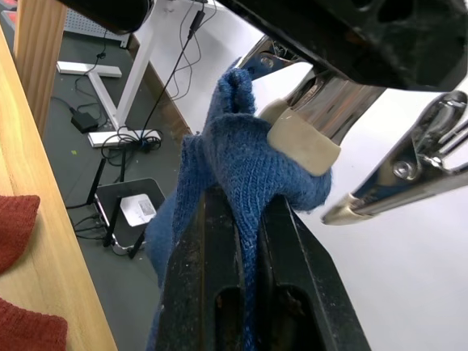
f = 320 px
Suppose the picture is reflected across a vertical line. Would the cream-padded clip then sit to the right or left of the blue sock seen at (229, 166)?
a: left b: right
=> a
Suppose the blue sock seen at (229, 166) was accidentally set down in the cream-padded clip's spot. To return it, should it go right or left in this view?
a: left b: right
=> a
